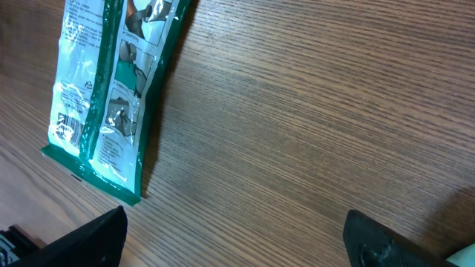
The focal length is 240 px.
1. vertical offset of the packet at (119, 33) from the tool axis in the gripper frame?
Up by 2.5 inches.
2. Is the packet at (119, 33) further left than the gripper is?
Yes.
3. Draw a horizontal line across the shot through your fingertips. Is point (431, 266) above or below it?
Below.
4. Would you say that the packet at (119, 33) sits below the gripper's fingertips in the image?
No.
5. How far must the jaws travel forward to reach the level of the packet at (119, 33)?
6.3 inches.
